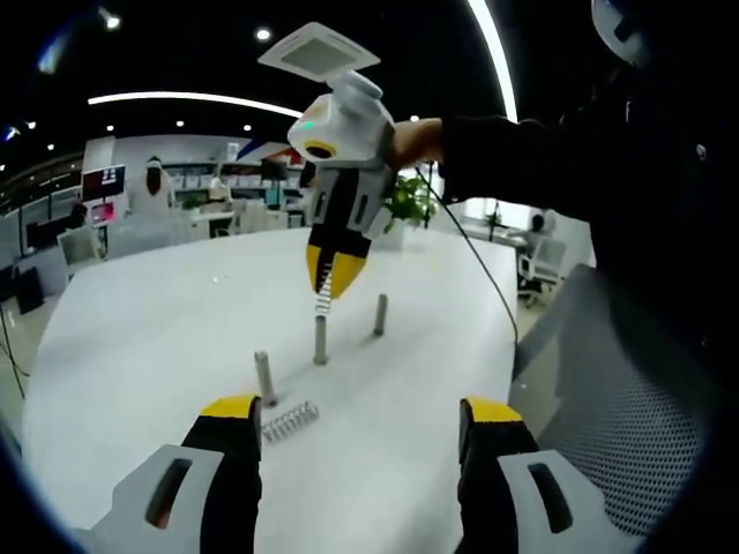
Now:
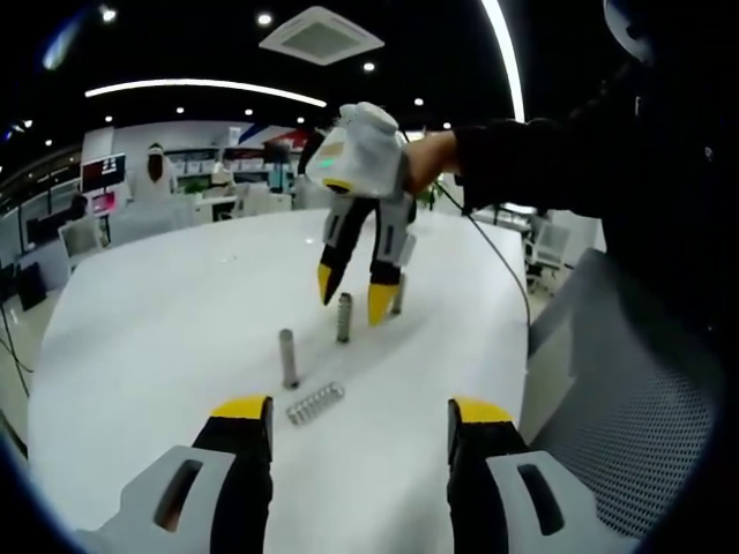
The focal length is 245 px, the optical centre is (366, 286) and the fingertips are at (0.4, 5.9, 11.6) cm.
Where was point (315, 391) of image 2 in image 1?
[290, 410]
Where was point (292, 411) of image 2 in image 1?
[268, 429]
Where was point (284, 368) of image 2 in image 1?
[261, 388]
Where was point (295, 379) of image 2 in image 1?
[272, 398]
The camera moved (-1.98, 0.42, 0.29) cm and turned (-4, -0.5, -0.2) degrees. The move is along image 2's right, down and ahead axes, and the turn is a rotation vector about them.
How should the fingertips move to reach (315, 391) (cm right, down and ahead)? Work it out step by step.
In image 1: (290, 410)
Lens distortion: too large to triangulate
Estimated depth ≈ 19.2 cm
Right of the camera ≈ -4.3 cm
Down from the camera ≈ 9.0 cm
From the fingertips = (right, down, depth) - fingertips = (-4.3, 9.0, 19.2) - (0.4, 5.9, 11.6) = (-4.7, 3.1, 7.6) cm
If I closed now, would that point be between the fingertips? no
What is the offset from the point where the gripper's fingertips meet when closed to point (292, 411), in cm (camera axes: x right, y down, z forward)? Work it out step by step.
In image 1: (268, 429)
Lens distortion: too large to triangulate
Estimated depth ≈ 16.6 cm
Right of the camera ≈ -5.7 cm
Down from the camera ≈ 9.7 cm
From the fingertips = (right, down, depth) - fingertips = (-5.7, 9.7, 16.6) - (0.4, 5.9, 11.6) = (-6.1, 3.8, 5.0) cm
If I closed now, would that point be between the fingertips? no
